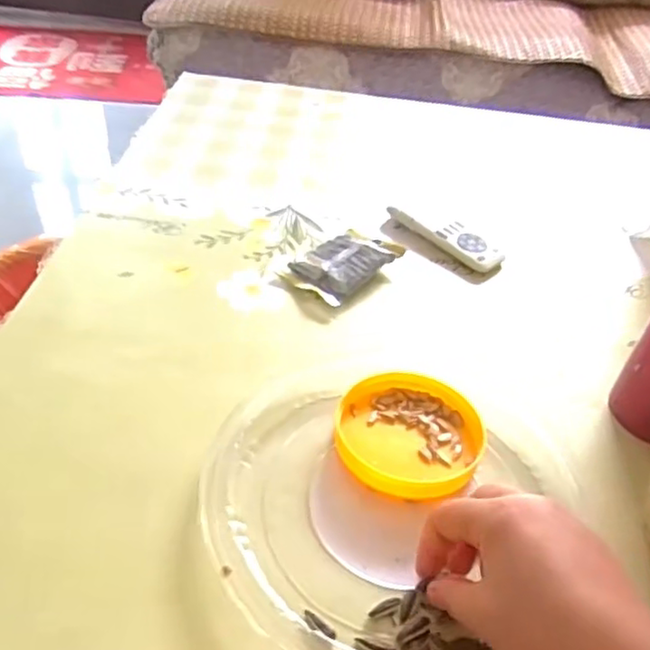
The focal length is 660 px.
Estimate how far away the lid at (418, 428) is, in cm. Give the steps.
Edges: (333, 436), (486, 436)
Physical size across the line of sight ≈ 10.3 cm
Size in pixels = 486 − 333 = 153 px
Distance from the camera = focal length × physical size / size in pixels = 660 × 10.3 / 153 = 44.4 cm
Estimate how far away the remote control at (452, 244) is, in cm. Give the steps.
Edges: (391, 205), (493, 271)
Physical size across the line of sight ≈ 11.8 cm
Size in pixels = √((493 − 391)² + (271 − 205)²) = 121 px
Distance from the camera = focal length × physical size / size in pixels = 660 × 11.8 / 121 = 64.4 cm
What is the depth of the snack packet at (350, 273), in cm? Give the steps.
Edges: (280, 275), (404, 249)
Physical size across the line of sight ≈ 11.3 cm
Size in pixels = √((404 − 280)² + (275 − 249)²) = 127 px
Distance from the camera = focal length × physical size / size in pixels = 660 × 11.3 / 127 = 58.7 cm
